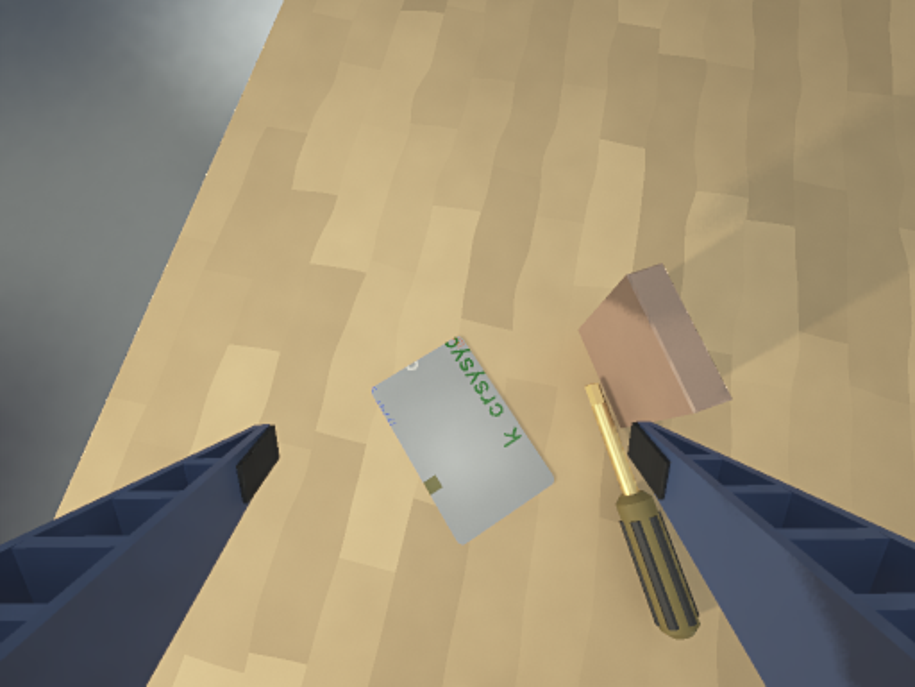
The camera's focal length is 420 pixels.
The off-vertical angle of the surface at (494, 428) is 90°.
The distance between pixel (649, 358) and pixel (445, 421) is 4 in.
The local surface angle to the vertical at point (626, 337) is 0°.
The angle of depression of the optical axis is 75°.
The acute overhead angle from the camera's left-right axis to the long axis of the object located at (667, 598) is 75°.
